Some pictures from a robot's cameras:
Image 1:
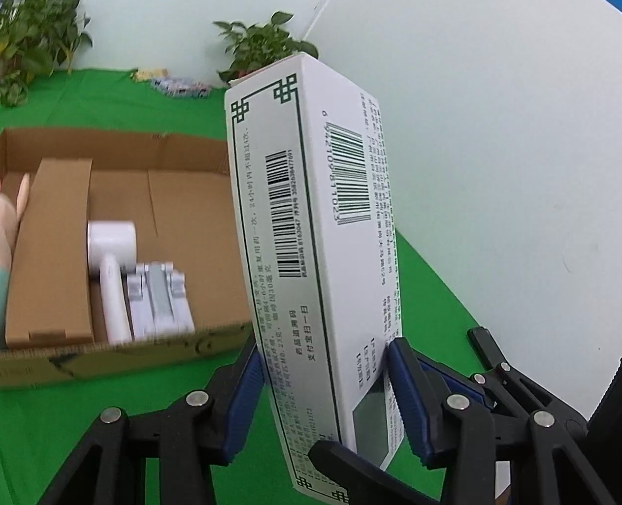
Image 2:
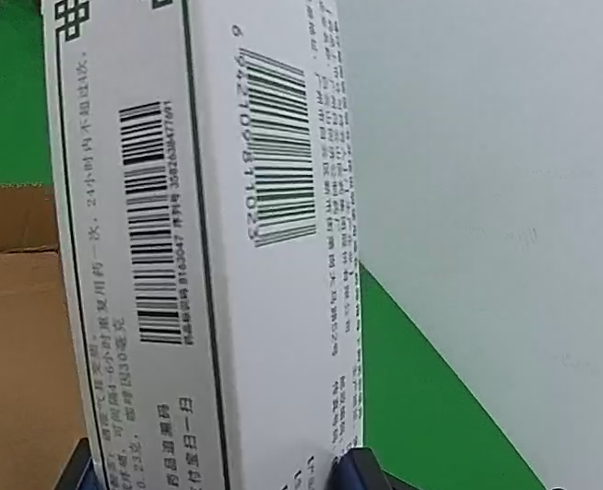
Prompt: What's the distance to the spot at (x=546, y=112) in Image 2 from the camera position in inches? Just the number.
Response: 24.5

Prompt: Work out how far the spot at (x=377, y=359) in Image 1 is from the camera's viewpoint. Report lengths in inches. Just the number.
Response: 4.3

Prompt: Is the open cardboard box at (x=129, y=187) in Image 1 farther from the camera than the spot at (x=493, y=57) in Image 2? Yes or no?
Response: No.

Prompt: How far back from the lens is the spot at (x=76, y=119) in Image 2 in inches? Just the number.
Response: 3.7

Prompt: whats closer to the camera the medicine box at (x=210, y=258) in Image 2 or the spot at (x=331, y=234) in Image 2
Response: medicine box at (x=210, y=258) in Image 2

